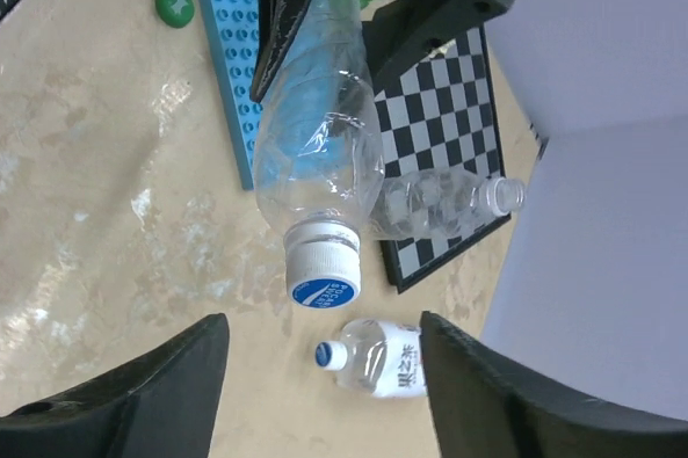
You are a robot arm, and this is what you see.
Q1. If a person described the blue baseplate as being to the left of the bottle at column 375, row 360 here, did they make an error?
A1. no

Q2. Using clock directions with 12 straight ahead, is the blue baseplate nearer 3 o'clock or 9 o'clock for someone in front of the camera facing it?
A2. 3 o'clock

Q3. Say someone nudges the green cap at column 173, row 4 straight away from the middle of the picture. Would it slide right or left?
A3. left

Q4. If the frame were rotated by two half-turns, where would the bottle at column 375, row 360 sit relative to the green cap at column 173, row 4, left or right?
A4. right

